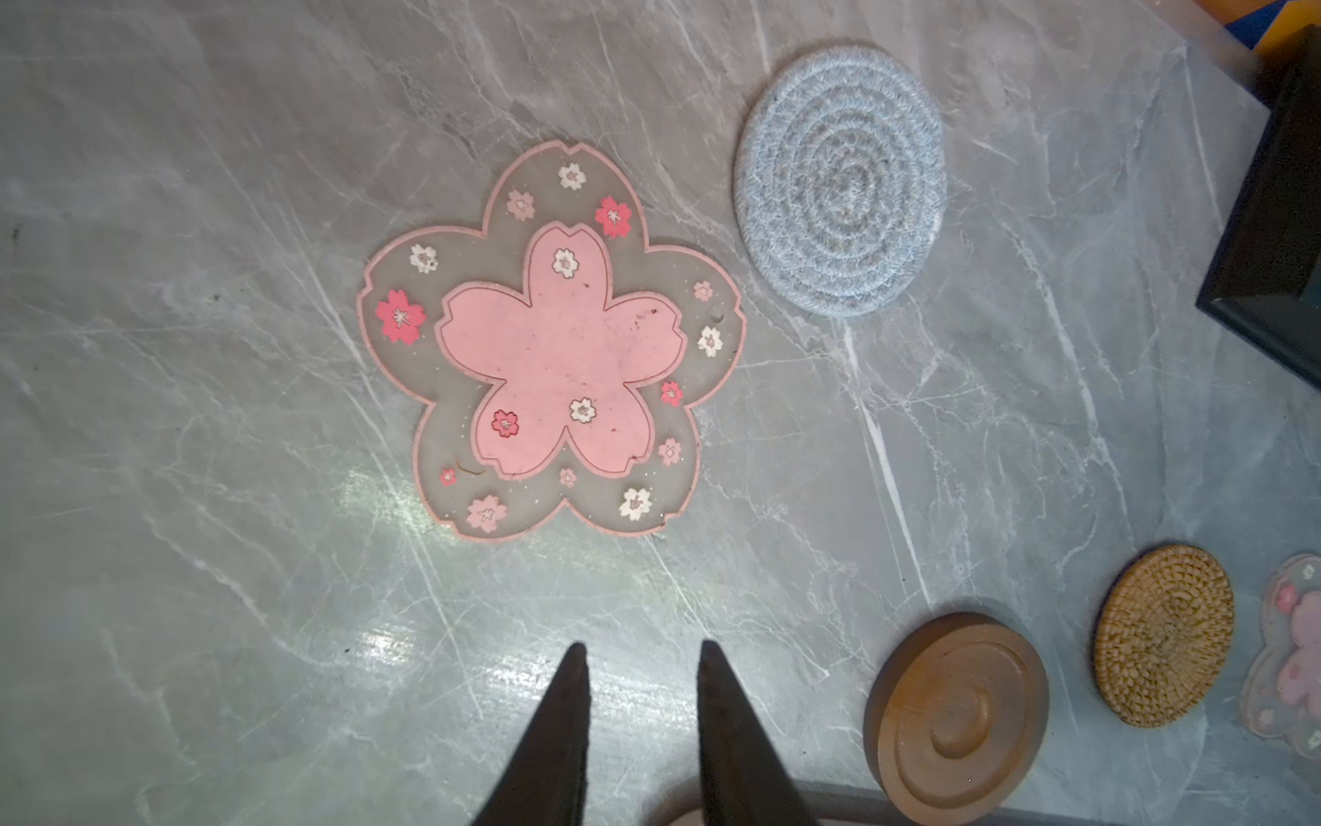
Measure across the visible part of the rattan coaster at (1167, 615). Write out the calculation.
Real size ≈ 10.8 cm
Opposite edges: (1134, 725), (1192, 546)
Size in the image = √((1192 - 1134)² + (725 - 546)²) = 188 px
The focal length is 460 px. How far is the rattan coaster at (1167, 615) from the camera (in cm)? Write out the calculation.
Distance from the camera = focal length · real size / size in the image = 460 · 10.8 / 188 = 26.4 cm
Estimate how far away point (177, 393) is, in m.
0.17
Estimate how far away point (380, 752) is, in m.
0.20
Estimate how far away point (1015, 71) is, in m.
0.22
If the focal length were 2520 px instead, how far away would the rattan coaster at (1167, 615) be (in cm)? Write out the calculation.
Distance from the camera = focal length · real size / size in the image = 2520 · 10.8 / 188 = 144.8 cm
